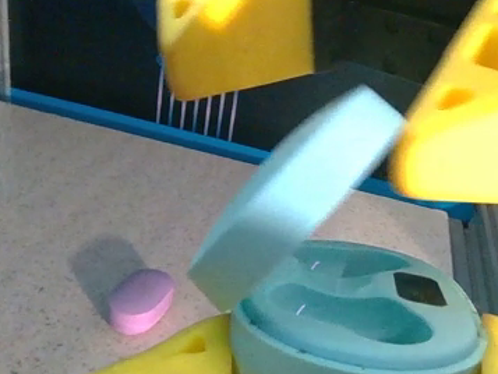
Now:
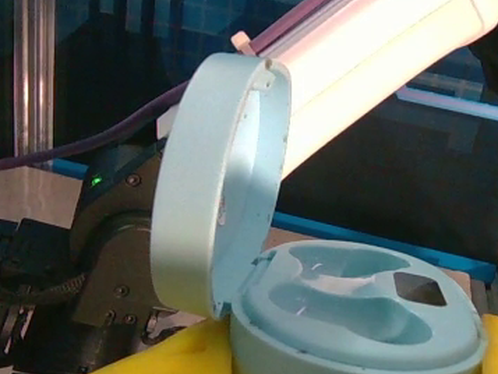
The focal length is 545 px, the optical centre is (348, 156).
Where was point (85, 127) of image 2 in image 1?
[45, 55]
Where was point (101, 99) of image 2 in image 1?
[60, 25]
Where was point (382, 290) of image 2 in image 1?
moved
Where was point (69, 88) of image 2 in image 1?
[24, 12]
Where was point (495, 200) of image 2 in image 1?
hidden
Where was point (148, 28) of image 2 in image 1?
out of view
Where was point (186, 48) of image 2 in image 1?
out of view
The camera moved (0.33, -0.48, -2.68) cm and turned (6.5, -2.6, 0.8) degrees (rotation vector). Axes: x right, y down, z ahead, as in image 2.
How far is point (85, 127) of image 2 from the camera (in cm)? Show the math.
Same point in image 1: (45, 55)
Lens distortion: small
Corrected for the turn = (45, 55) rotated by (-6.5, 2.6, -0.8) degrees = (80, 123)
Disparity in x = 80 - 85 = -5 px, too small to triangulate
Estimated depth ~ 83.4 cm
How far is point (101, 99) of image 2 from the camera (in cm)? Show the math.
Same point in image 1: (60, 25)
Lens distortion: small
Corrected for the turn = (60, 25) rotated by (-6.5, 2.6, -0.8) degrees = (95, 95)
Disparity in x = 95 - 101 = -6 px, too small to triangulate
Estimated depth ~ 81.6 cm
